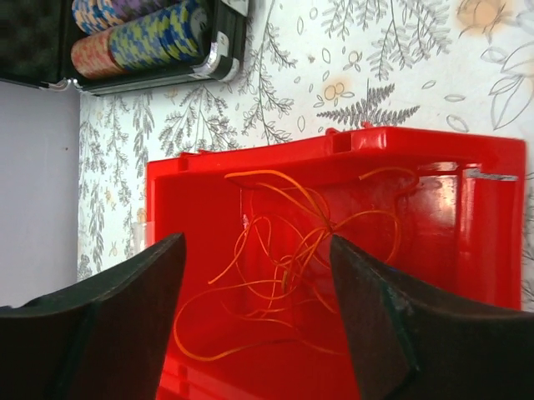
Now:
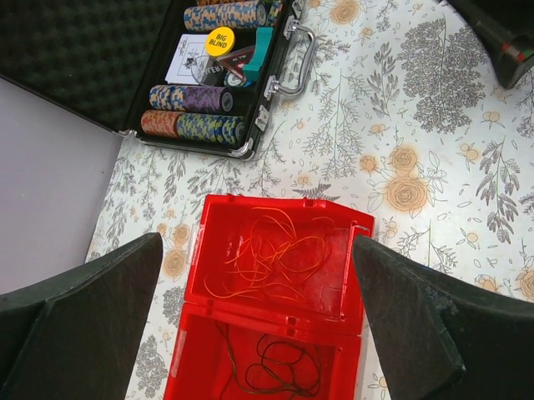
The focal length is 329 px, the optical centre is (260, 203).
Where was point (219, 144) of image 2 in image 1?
[178, 62]
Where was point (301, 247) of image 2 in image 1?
[351, 226]
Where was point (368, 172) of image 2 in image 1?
[483, 31]
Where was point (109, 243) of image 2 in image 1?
[94, 242]
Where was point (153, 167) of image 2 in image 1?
[117, 126]
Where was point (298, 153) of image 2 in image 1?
[317, 39]
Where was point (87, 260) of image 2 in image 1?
[78, 265]
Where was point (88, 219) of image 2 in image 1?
[65, 214]
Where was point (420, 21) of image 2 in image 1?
out of view
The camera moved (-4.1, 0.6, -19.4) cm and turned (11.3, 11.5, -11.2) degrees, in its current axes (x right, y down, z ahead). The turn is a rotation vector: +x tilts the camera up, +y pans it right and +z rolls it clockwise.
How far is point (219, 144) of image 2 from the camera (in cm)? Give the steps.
In image 1: (178, 62)
Lens distortion: small
Without the rotation = (178, 62) rotated by (-11.3, -11.5, 11.2) degrees = (135, 108)
Disparity in x = 135 - 219 = -84 px
Pixels from centre = 135 - 260 = -125 px
Depth = (focal length * move right - pixels from centre * move ahead) / disparity = (329 * (-4.1) - (-125) * (-19.4)) / (-84) = (-1348.9 - 2425) / (-84) = -3773.9 / (-84) = 44.9 cm
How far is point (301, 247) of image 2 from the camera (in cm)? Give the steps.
In image 1: (351, 226)
Lens distortion: small
Without the rotation = (351, 226) rotated by (-11.3, -11.5, 11.2) degrees = (273, 302)
Disparity in y = 302 - 247 = 55 px
Pixels from centre = 302 - 203 = 99 px
Depth = (focal length * move down - pixels from centre * move ahead) / disparity = (329 * 0.6 - 99 * (-19.4)) / 55 = (197.4 - (-1920.6)) / 55 = 2118 / 55 = 38.5 cm
